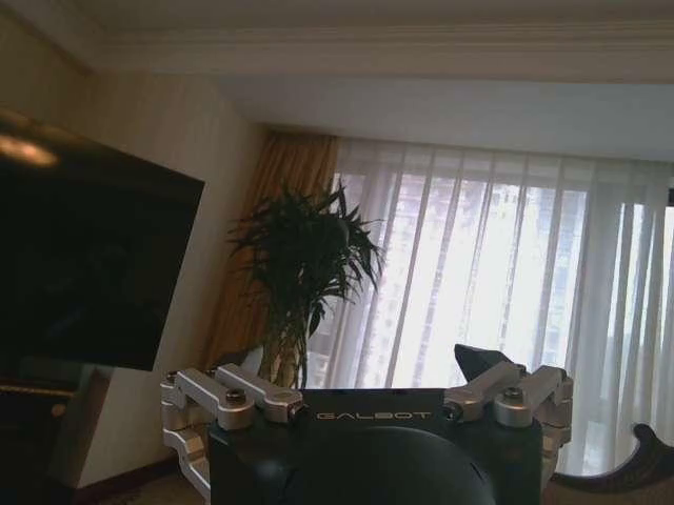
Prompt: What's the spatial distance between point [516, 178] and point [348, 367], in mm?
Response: 1520 mm

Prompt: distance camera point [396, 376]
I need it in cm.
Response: Close to 239.8 cm.

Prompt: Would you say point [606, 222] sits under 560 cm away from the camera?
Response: yes

